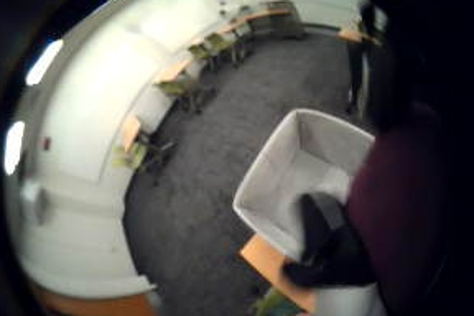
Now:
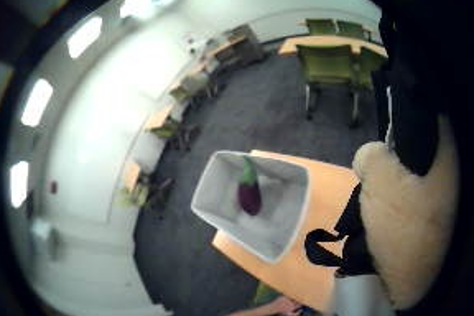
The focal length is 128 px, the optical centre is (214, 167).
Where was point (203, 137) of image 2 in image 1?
[219, 101]
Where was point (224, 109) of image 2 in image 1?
[247, 77]
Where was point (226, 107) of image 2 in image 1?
[250, 76]
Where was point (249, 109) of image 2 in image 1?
[276, 84]
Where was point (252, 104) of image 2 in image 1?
[281, 80]
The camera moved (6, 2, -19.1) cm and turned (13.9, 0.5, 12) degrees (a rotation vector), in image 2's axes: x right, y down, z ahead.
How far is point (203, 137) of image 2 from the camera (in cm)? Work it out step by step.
In image 1: (219, 101)
Lens distortion: too large to triangulate
Depth by eye ≈ 221.0 cm
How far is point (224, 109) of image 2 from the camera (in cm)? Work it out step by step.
In image 1: (247, 77)
Lens distortion: too large to triangulate
Depth by eye ≈ 214.8 cm
